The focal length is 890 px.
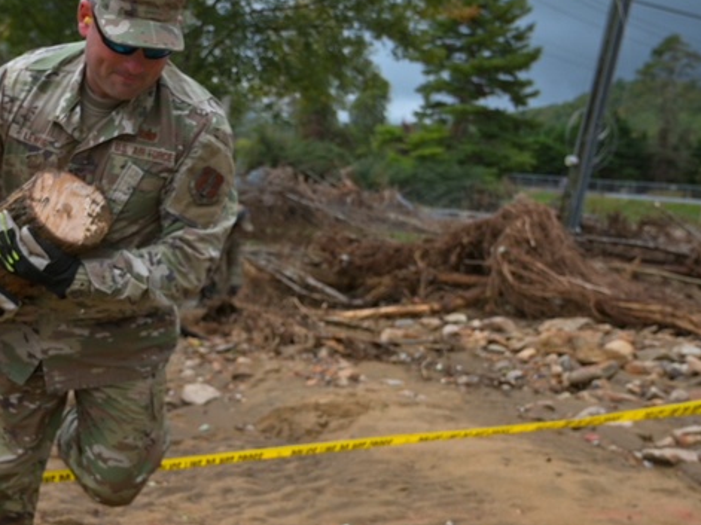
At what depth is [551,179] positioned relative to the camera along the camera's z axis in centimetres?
3764

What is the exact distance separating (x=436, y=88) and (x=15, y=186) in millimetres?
40583

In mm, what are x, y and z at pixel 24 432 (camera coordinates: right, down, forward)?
(-998, 523, 2622)

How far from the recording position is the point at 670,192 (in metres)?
39.8

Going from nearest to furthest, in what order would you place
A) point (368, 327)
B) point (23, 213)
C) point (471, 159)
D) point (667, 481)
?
point (23, 213) → point (667, 481) → point (368, 327) → point (471, 159)

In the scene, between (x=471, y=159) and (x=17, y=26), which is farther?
(x=471, y=159)

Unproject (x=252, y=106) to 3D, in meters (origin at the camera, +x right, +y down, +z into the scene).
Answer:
(-1.30, -2.06, 11.61)

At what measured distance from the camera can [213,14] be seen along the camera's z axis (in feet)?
31.3

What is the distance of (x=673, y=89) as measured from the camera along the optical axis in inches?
2204

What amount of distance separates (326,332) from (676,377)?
297 cm

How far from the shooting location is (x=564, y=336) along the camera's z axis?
7.98 meters

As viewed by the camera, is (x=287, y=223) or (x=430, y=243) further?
(x=287, y=223)

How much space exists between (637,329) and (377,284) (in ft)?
9.62

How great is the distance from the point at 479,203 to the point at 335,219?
819 centimetres

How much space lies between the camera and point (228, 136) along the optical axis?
2.72m

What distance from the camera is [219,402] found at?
6624mm

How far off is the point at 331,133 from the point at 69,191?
108ft

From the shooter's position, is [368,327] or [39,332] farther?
[368,327]

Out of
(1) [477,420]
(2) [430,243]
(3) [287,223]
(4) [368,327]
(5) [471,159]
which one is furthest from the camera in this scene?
(5) [471,159]

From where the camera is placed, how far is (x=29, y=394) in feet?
8.57

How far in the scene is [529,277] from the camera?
9340mm

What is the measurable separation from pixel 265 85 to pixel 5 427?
8439 millimetres

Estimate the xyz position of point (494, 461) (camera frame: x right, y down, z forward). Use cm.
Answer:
(75, 106, 491)
